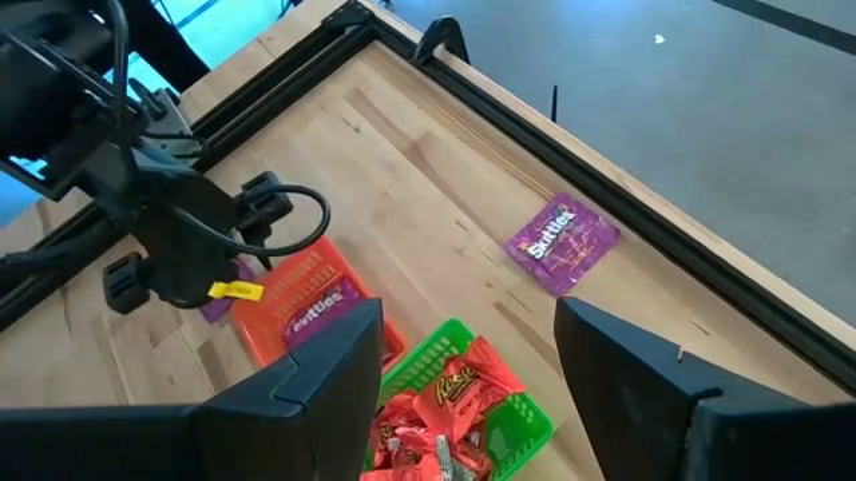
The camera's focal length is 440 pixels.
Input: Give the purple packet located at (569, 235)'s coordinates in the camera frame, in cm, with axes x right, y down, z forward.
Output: (12.2, -0.7, 40.6)
